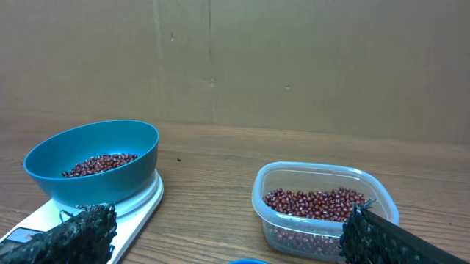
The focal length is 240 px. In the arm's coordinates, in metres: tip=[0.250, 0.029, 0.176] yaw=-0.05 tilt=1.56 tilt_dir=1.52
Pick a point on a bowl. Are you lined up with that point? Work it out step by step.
Bowl: at (113, 136)
Going straight down, the gripper lands: below the image
Offset right in the image ≈ -0.207 m
Offset up in the image ≈ 0.295 m
Image right, in the arm's axes = (cos(yaw), sin(yaw)) = (cos(-0.05), sin(-0.05)) = (0.999, -0.050)
Image up, in the arm's axes = (-sin(yaw), cos(yaw)) = (0.050, 0.999)
Move = offset right × image right + offset up × image up = -0.207 × (0.999, -0.050) + 0.295 × (0.050, 0.999) = (-0.192, 0.305) m
New position = tip + move = (0.250, 0.029) + (-0.192, 0.305) = (0.058, 0.334) m
Length of the move = √((-0.192)² + 0.305²) = 0.360 m
Lined up (within 0.02 m)? 0.360 ≥ 0.02, so no
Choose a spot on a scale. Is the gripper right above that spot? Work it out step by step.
Scale: at (136, 208)
Going straight down, the gripper lands: below the image
Offset right in the image ≈ -0.131 m
Offset up in the image ≈ 0.176 m
Image right, in the arm's axes = (cos(yaw), sin(yaw)) = (cos(-0.05), sin(-0.05)) = (0.999, -0.050)
Image up, in the arm's axes = (-sin(yaw), cos(yaw)) = (0.050, 0.999)
Move = offset right × image right + offset up × image up = -0.131 × (0.999, -0.050) + 0.176 × (0.050, 0.999) = (-0.122, 0.182) m
New position = tip + move = (0.250, 0.029) + (-0.122, 0.182) = (0.128, 0.211) m
Length of the move = √((-0.122)² + 0.182²) = 0.219 m
Lined up (within 0.02 m)? 0.219 ≥ 0.02, so no
